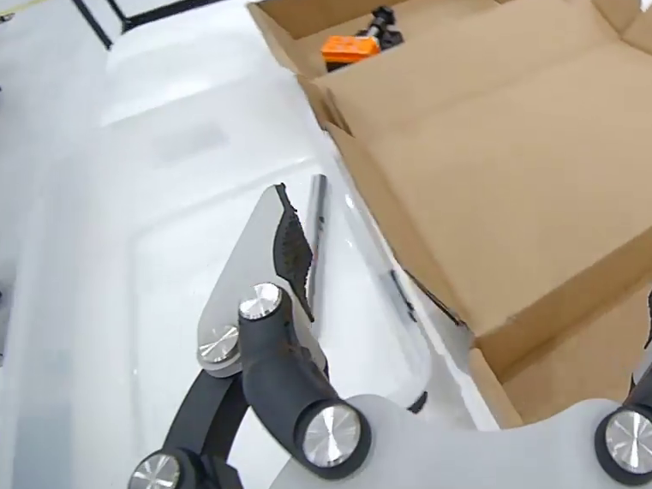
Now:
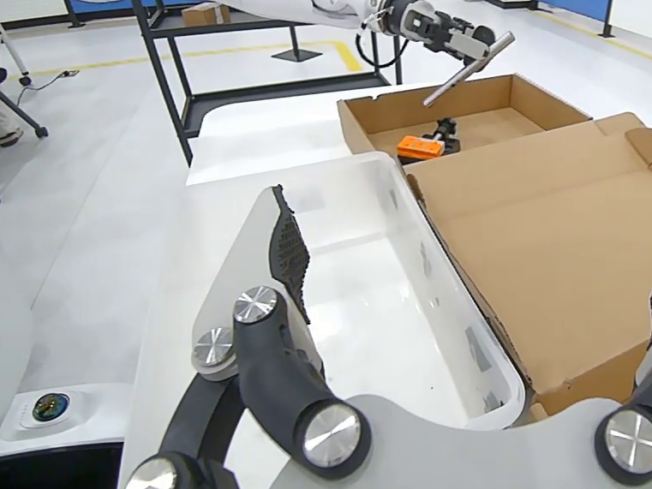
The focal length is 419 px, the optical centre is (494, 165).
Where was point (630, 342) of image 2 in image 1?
[585, 261]
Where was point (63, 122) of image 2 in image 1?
[12, 73]
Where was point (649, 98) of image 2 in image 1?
out of view
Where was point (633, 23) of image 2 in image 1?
out of view
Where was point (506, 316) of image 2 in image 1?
[444, 245]
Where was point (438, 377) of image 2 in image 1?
[383, 313]
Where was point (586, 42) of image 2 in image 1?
out of view
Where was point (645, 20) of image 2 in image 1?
out of view
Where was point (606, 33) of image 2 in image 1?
out of view
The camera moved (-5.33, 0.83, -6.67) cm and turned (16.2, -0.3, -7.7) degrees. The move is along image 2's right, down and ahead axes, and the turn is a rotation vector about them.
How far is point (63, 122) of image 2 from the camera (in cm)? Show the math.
Same point in image 1: (12, 73)
Lens distortion: too large to triangulate
Estimated depth: about 221.5 cm
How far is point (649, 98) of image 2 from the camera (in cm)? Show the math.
Same point in image 1: out of view, so can't triangulate
Estimated depth: about 276.5 cm
